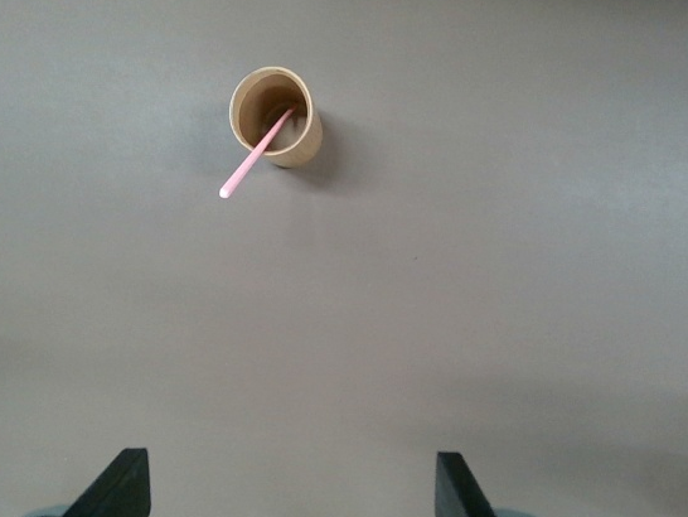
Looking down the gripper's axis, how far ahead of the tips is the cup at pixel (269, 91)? approximately 0.380m
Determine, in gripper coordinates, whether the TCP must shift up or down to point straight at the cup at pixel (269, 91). up
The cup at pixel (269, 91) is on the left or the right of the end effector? left
